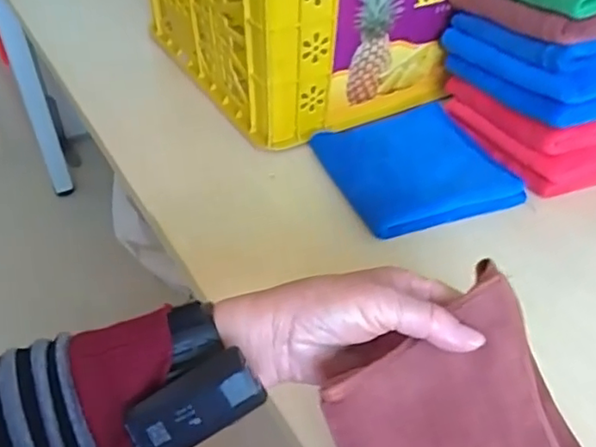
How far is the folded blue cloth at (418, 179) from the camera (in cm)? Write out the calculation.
Endpoints: (310, 141), (525, 200)
True size ≈ 23.2 cm
Size in pixels = √((525 − 310)² + (200 − 141)²) = 223 px
Focal length ≈ 620 px
Distance from the camera = focal length × true size / size in pixels = 620 × 23.2 / 223 = 64.5 cm
